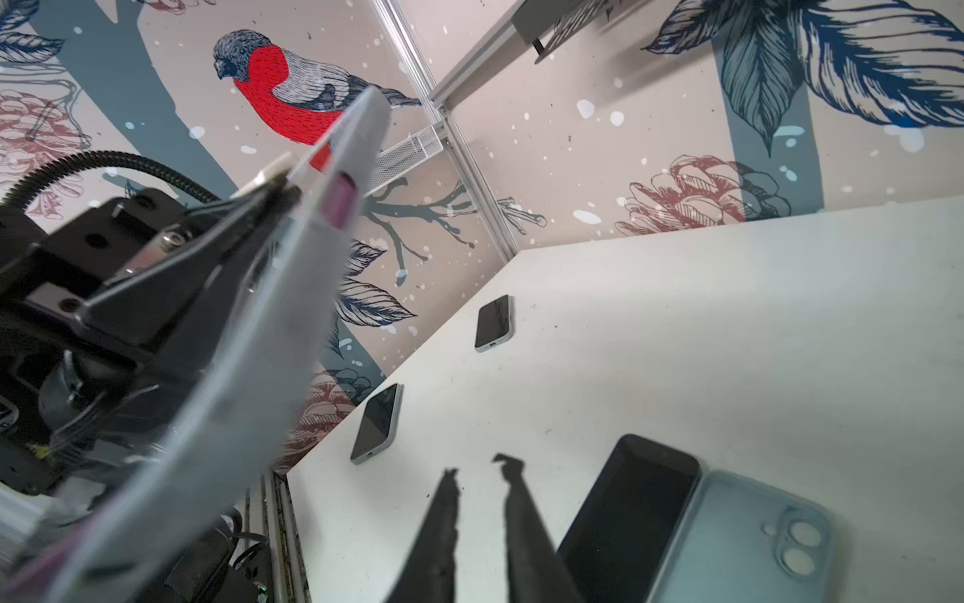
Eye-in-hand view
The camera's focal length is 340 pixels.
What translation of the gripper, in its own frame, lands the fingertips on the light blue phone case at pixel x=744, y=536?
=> Approximately 7.1 inches right, 6.0 inches down and 2.8 inches forward.
